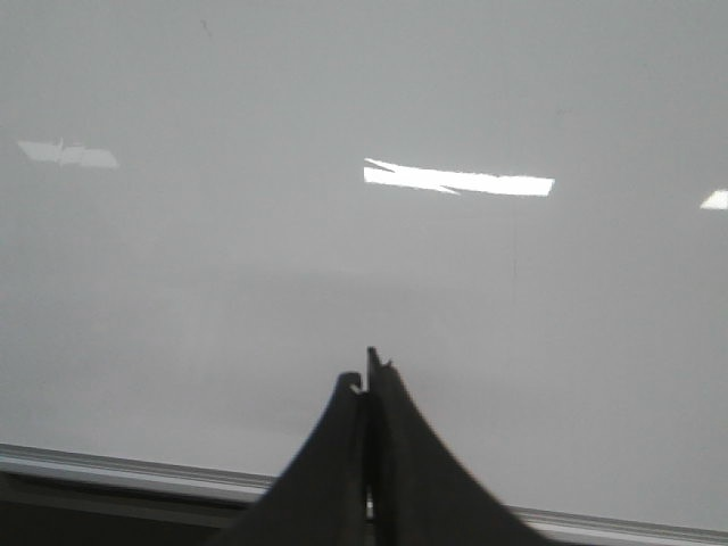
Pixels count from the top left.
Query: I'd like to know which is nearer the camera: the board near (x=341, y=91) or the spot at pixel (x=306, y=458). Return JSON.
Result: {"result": "spot at pixel (x=306, y=458)"}
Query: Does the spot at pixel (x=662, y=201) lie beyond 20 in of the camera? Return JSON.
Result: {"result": false}
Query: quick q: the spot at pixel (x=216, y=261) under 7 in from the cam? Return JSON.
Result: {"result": false}
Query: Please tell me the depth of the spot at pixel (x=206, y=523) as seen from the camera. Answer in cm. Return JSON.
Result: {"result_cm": 37.1}
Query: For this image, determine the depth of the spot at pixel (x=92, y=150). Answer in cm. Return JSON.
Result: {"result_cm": 36.0}
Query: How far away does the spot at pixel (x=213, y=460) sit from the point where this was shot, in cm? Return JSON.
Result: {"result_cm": 37.3}
